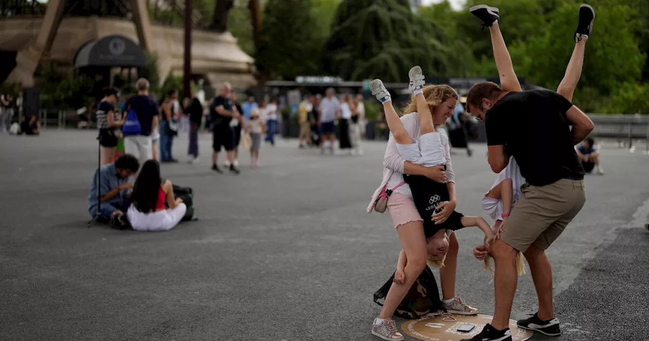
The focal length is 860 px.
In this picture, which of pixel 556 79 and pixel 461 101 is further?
pixel 556 79

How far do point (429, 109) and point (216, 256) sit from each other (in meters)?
3.58

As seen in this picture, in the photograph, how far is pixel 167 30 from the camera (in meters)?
55.2

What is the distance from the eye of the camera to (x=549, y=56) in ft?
139

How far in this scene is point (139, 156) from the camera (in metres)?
14.0

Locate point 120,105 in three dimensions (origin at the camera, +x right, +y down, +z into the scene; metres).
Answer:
(-4.38, -1.39, 18.36)

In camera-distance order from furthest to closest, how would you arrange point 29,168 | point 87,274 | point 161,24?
point 161,24
point 29,168
point 87,274

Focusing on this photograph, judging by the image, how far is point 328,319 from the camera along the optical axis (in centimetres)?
582

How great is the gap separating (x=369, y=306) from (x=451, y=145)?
833 inches

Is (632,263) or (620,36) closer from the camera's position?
(632,263)

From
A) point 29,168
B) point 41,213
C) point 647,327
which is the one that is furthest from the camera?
point 29,168

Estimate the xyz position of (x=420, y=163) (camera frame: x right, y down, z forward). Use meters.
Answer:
(0.58, -0.04, 5.23)

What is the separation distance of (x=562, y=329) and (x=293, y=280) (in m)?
2.35

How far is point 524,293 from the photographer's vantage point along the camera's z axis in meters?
6.73

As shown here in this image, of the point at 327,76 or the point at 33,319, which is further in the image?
the point at 327,76

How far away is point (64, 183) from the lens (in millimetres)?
14930

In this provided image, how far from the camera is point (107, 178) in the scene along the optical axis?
1023 centimetres

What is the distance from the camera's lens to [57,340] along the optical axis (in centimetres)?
521

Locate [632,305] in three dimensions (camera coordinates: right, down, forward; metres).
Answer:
(2.24, 0.98, 6.23)

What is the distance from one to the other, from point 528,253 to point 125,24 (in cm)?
4879

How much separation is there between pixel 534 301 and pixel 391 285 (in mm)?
1311

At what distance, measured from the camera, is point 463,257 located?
8.29m

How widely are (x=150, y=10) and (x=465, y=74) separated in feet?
88.6
